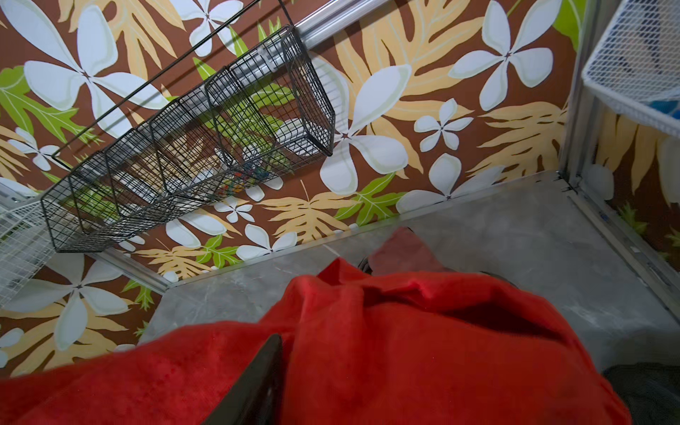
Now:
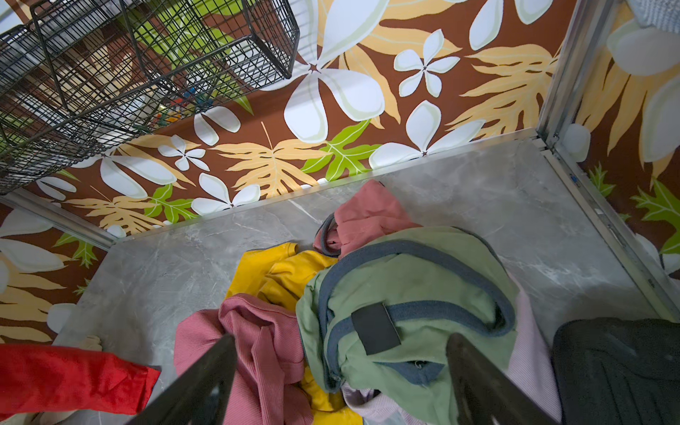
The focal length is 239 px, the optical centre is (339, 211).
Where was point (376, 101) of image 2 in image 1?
[400, 157]
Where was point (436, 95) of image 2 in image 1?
[454, 148]
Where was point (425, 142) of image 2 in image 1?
[448, 188]
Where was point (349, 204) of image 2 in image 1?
[382, 249]
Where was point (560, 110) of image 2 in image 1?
[578, 152]
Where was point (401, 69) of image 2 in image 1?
[421, 131]
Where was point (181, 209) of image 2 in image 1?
[227, 255]
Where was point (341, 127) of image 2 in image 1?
[370, 180]
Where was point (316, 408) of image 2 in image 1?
out of view
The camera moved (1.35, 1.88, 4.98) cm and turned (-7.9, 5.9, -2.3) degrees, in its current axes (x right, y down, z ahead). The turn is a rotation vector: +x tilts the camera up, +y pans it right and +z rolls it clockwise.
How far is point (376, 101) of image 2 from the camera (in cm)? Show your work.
Same point in image 1: (400, 157)
Lens distortion: small, but non-square pixels can throw off triangulation
Estimated depth: about 42.4 cm
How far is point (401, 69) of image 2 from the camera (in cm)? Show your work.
Same point in image 1: (421, 131)
Lens distortion: small, but non-square pixels can throw off triangulation
Estimated depth: about 38.3 cm
